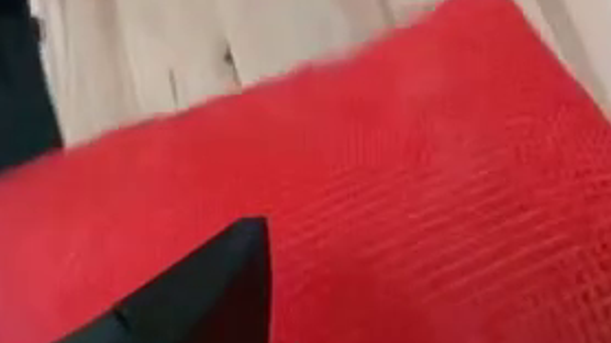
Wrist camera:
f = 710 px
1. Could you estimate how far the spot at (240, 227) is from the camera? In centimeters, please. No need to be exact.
10
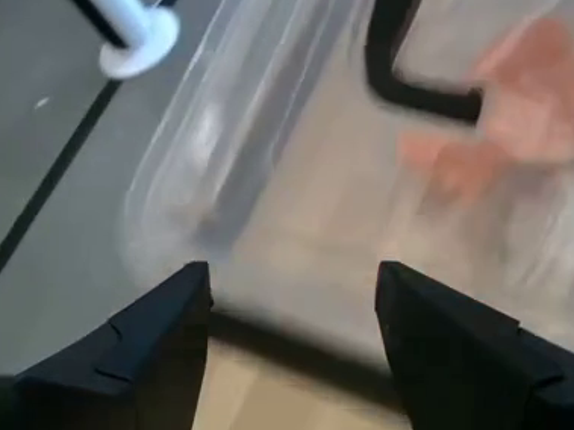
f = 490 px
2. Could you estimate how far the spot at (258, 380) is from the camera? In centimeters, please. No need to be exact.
28
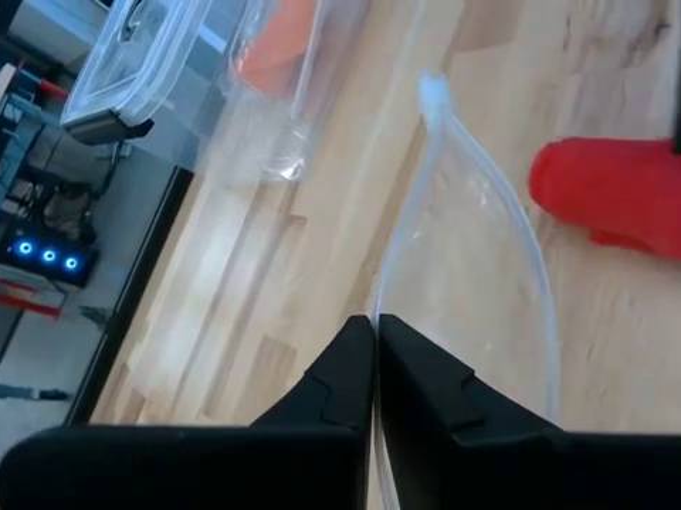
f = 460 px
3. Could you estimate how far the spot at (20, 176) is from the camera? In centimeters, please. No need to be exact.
303
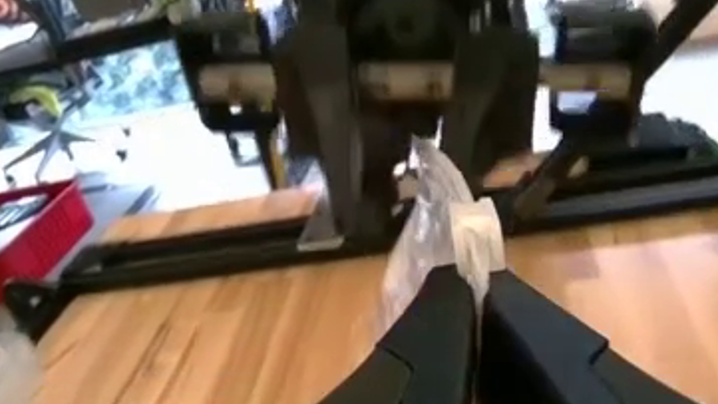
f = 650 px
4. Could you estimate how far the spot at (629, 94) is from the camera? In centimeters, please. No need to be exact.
24
